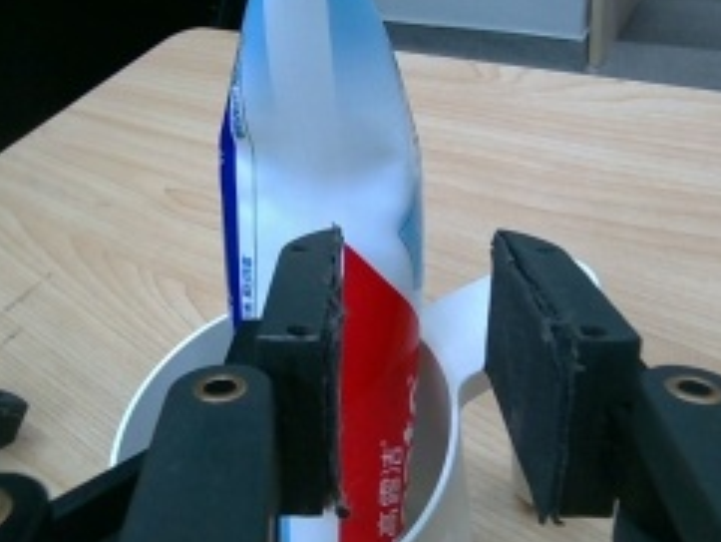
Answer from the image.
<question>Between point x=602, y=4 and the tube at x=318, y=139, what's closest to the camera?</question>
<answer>Going with the tube at x=318, y=139.</answer>
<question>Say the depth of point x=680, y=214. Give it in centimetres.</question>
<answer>About 29.1 cm from the camera.</answer>
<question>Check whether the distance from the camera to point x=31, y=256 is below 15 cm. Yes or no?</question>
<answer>no</answer>
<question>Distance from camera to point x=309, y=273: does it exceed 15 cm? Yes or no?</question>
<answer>no</answer>
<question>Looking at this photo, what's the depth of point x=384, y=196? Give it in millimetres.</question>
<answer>I'd estimate 127 mm.</answer>
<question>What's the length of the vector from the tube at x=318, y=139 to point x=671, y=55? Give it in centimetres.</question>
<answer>Looks like 154.4 cm.</answer>
